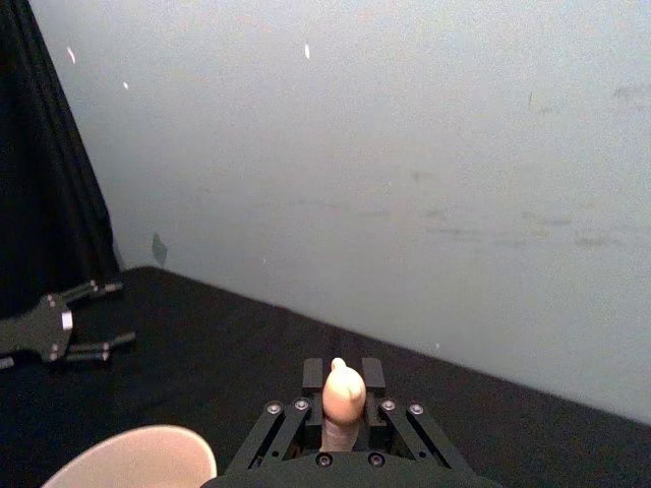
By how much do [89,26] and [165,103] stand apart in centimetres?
24.4

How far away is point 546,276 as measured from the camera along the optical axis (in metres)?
0.372

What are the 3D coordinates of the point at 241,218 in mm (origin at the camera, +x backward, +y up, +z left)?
(-633, 41, 128)

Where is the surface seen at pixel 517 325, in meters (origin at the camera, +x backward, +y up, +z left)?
(-0.406, -0.083, -0.198)

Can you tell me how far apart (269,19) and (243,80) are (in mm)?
87

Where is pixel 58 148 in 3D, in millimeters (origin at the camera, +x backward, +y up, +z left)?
(-881, 212, 587)

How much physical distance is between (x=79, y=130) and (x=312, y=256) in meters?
0.684

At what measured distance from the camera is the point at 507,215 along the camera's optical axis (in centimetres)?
37.6

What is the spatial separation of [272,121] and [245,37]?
0.107m

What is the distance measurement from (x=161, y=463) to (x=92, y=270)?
0.773 metres

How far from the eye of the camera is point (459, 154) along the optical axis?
0.385 meters

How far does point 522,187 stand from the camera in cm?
35.9

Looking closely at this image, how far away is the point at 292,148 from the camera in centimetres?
51.7

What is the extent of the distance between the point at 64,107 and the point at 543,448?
3.439 feet

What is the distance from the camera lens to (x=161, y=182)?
0.751m

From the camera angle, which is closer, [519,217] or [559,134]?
[559,134]

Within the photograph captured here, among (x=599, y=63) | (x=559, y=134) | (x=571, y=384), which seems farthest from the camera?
(x=571, y=384)

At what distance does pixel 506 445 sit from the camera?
35.0 cm

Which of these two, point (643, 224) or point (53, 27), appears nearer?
point (643, 224)

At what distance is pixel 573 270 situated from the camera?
0.356m

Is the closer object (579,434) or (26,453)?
(579,434)

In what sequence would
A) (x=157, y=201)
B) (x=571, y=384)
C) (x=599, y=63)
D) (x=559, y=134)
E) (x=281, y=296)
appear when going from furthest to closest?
(x=157, y=201), (x=281, y=296), (x=571, y=384), (x=559, y=134), (x=599, y=63)

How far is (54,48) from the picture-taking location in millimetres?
833
